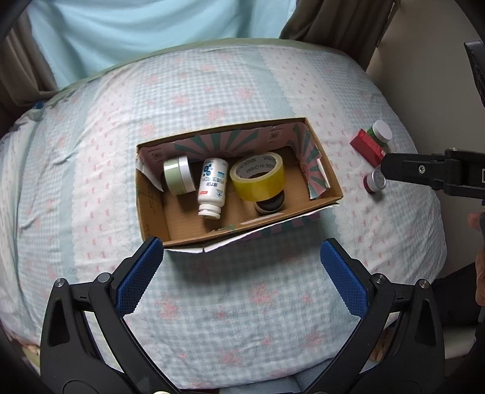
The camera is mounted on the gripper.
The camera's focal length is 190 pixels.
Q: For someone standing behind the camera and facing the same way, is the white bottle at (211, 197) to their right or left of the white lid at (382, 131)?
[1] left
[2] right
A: [1] left
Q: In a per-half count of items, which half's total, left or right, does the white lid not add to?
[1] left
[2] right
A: [1] left
